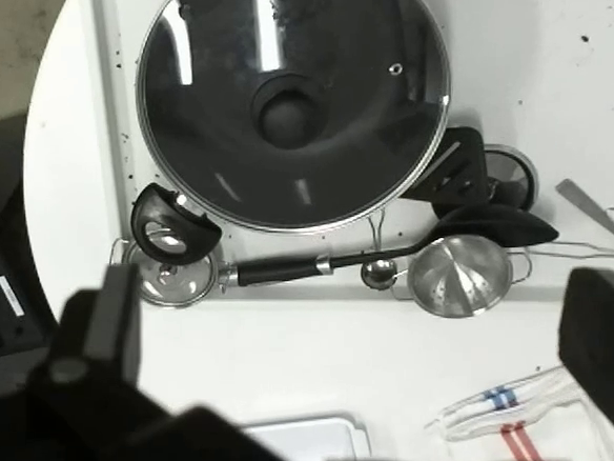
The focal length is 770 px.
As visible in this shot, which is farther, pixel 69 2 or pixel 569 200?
pixel 569 200

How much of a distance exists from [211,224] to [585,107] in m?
0.362

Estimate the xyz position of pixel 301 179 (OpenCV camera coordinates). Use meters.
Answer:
(-0.006, -0.045, 0.683)

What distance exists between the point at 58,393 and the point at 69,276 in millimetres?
781

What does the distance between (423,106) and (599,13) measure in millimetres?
192

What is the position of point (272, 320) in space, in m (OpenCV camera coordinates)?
(-0.040, 0.101, 0.870)

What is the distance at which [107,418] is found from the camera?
0.103 metres

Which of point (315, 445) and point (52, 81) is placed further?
point (315, 445)

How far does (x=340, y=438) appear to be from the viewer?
0.949 m

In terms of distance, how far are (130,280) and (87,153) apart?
2.182 ft

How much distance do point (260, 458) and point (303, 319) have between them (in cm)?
78.2

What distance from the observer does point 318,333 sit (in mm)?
879

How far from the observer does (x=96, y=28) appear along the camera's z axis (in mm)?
691

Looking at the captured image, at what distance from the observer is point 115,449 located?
3.72 inches

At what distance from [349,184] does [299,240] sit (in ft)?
0.480

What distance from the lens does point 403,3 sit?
58.2 cm

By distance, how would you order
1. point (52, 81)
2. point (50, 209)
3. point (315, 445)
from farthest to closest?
point (315, 445), point (50, 209), point (52, 81)

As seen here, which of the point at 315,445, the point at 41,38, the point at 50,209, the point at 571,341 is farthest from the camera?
the point at 41,38

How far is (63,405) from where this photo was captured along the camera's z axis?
0.344 ft

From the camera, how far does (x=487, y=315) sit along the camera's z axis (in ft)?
2.843

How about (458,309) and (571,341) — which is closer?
(571,341)

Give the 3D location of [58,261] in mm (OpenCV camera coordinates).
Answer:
(-280, 35, 842)

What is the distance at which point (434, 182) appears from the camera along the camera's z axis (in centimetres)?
75.1
